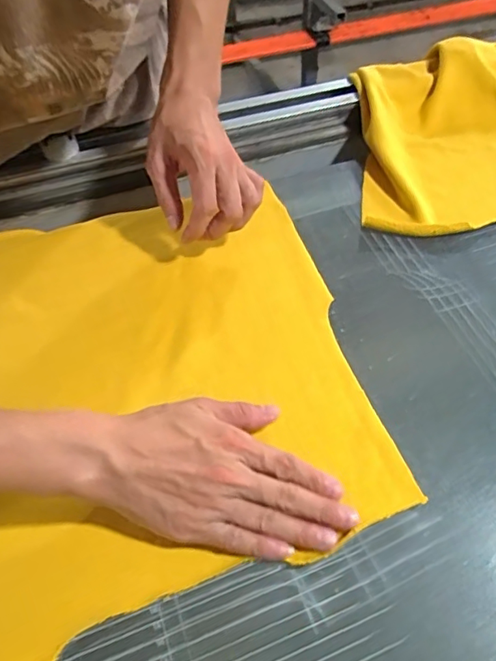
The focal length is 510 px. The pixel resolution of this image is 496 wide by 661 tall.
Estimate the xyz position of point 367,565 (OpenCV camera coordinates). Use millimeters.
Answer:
(82, 161, 337)

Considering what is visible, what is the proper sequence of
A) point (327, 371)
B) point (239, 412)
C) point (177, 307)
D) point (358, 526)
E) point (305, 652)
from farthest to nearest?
1. point (177, 307)
2. point (327, 371)
3. point (239, 412)
4. point (358, 526)
5. point (305, 652)

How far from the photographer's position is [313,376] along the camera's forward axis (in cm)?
42.4

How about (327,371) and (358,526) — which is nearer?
(358,526)

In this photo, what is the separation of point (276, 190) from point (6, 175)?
0.29m

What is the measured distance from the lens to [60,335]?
0.47 meters

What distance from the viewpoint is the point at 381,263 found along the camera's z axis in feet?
1.67

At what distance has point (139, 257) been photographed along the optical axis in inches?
20.84

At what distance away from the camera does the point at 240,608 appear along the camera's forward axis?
32.9cm

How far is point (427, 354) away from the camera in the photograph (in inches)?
17.31

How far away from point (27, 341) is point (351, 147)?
451 mm

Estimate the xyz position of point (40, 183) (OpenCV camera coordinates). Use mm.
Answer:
(-224, -159, 582)

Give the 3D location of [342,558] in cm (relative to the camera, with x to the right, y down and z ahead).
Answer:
(6.6, 15.7, 34.1)

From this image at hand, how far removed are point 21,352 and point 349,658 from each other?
1.156 feet

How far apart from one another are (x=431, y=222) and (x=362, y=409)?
0.810 ft

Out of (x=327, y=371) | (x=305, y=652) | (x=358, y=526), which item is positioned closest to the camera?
(x=305, y=652)

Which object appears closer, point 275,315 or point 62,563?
point 62,563

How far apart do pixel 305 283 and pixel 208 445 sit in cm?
20.5

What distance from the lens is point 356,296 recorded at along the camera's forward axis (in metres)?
0.48

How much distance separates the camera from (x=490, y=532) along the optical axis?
342 mm

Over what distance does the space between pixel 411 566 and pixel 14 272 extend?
449 mm

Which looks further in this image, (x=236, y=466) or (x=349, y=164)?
(x=349, y=164)

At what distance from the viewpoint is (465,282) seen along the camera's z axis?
1.573 ft
